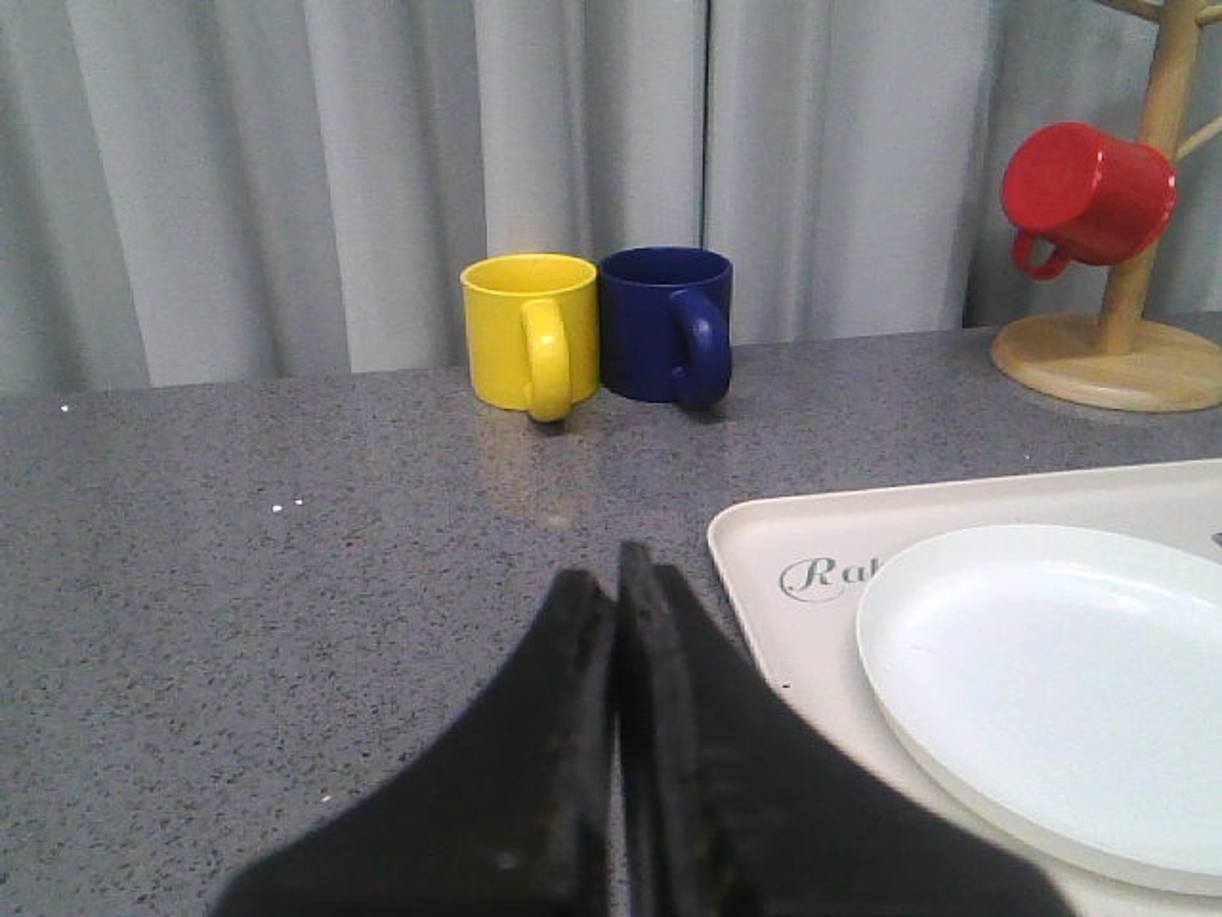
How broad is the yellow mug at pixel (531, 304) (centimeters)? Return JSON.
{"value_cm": 8.4}
